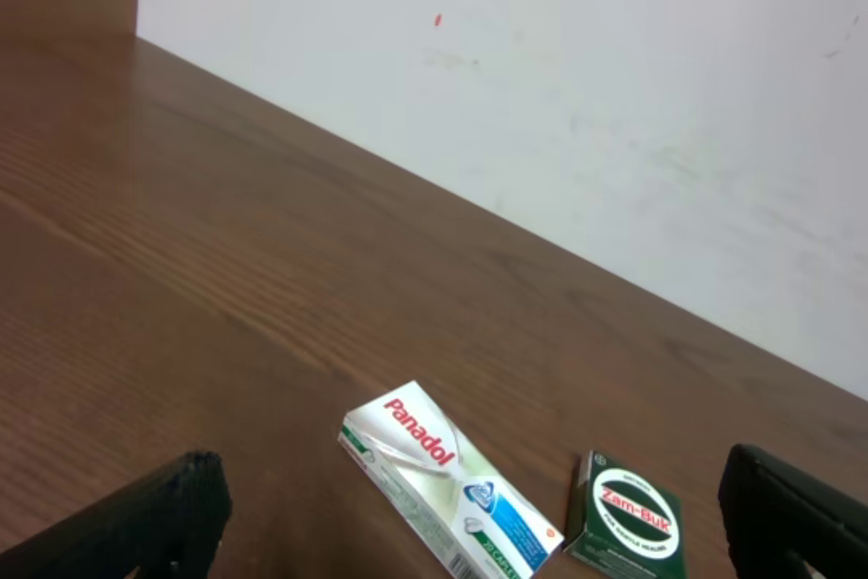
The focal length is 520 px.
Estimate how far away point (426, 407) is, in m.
0.297
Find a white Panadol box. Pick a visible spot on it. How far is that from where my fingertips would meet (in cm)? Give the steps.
Where the fingertips would meet: pixel (456, 475), depth ≈ 9.5 cm
White Panadol box: pixel (487, 536), depth ≈ 24.5 cm
Forward = object depth - fingertip depth = 24.5 - 9.5 = 15.0 cm
Right of the fingertips ≈ 1.3 cm
Down from the fingertips ≈ 8.2 cm
Distance = √(forward² + right² + down²) = √(15.0² + 1.3² + 8.2²) = 17.1 cm
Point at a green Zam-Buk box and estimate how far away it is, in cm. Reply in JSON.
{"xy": [624, 533], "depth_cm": 28.4}
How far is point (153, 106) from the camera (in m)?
0.519
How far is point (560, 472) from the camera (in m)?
0.335
